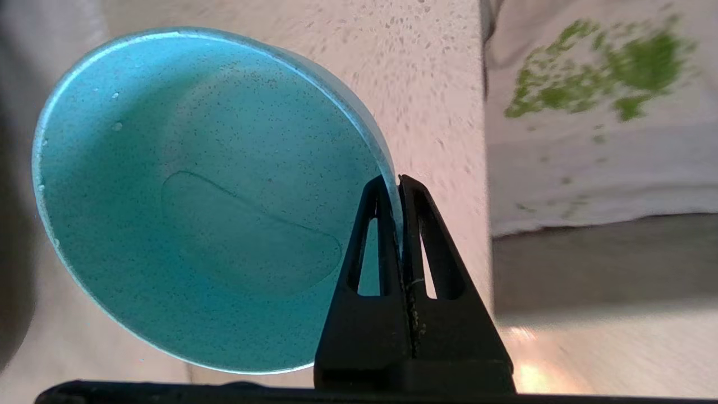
estimated depth of pixel [507, 78] ... 45.5 centimeters
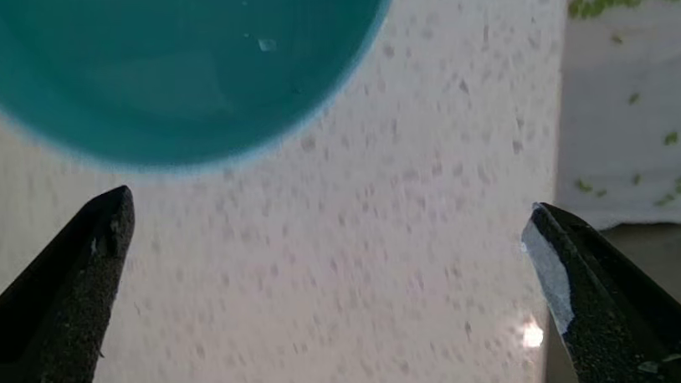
estimated depth of pixel [592, 46] ... 39.0 centimeters
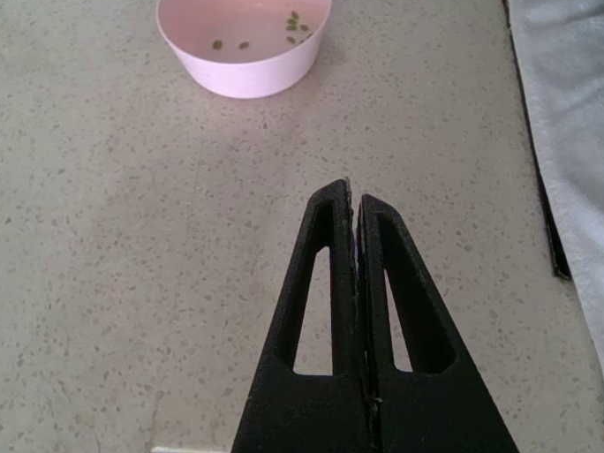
estimated depth of pixel [476, 323] ... 32.6 centimeters
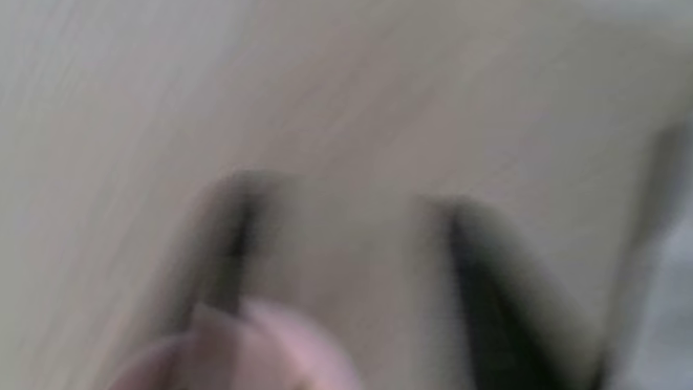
estimated depth of pixel [420, 376] ... 36.5 centimeters
